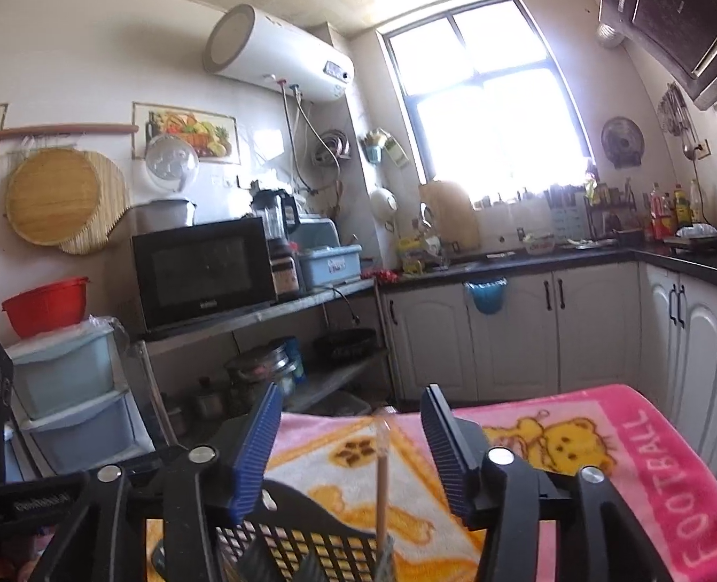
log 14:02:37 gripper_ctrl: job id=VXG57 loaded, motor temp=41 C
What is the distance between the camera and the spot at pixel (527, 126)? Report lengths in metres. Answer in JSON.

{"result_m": 1.67}

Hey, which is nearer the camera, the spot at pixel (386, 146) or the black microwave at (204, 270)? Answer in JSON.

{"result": "black microwave at (204, 270)"}

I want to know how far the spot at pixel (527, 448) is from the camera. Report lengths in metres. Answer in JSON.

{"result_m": 0.37}

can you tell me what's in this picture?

it's a kitchen with pale cabinets, a bright window, a microwave on a metal shelf and a colourful blanket in front, with black gripper jaws in the foreground.

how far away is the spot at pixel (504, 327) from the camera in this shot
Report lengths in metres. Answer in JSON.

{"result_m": 1.34}

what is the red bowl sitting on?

it's on top of the stacked plastic storage drawers.

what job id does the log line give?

VXG57

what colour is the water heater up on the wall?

the water heater is white.

